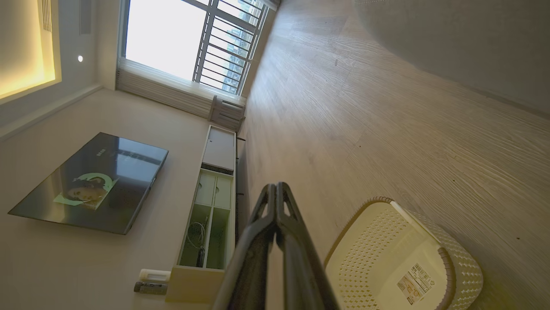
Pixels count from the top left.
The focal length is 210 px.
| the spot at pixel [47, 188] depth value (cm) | 160 |
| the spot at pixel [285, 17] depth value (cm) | 251 |
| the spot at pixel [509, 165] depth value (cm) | 37 |
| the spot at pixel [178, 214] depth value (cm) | 194 |
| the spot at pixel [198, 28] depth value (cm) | 363 |
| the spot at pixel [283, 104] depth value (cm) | 176 |
